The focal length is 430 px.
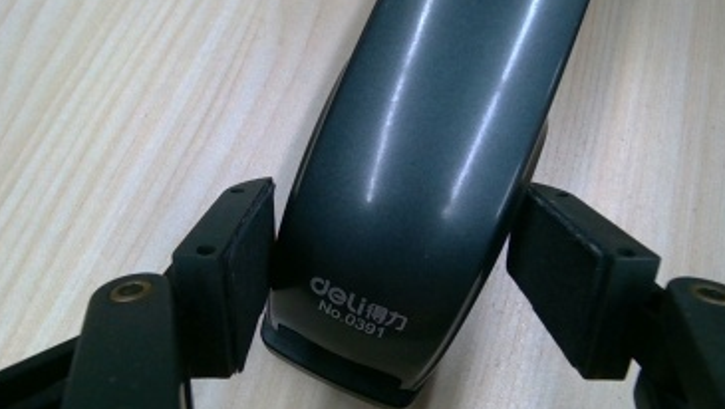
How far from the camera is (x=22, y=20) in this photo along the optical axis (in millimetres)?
170

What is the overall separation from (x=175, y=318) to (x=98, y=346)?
0.034ft

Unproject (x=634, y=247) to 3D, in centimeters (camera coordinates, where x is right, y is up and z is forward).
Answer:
(4.6, -0.7, 7.2)

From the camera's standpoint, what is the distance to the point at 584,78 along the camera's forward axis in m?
0.16

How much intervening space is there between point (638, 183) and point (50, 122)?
8.23 inches

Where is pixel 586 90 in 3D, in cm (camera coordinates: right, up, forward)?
(8.4, 4.3, 16.1)

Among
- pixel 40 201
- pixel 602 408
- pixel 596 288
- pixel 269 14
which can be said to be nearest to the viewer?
pixel 596 288

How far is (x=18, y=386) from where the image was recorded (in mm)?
60

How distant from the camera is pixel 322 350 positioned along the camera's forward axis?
4.06 inches

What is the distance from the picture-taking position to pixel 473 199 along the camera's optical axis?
8.1 centimetres

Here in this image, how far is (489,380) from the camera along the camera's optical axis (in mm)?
126

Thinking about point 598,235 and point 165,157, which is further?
point 165,157

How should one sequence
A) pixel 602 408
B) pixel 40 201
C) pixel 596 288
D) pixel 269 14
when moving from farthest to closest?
pixel 269 14 → pixel 40 201 → pixel 602 408 → pixel 596 288

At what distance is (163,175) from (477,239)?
0.11 meters

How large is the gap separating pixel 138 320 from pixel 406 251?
0.150 feet

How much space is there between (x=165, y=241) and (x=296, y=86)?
71 millimetres

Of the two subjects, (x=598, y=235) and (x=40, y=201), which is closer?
(x=598, y=235)

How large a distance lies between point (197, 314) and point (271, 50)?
0.12m

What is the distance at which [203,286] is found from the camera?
70mm

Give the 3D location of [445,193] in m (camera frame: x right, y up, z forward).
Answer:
(0.016, 0.002, 0.081)

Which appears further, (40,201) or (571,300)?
(40,201)

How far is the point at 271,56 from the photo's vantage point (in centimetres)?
16.5

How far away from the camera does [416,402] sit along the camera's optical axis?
0.408 ft
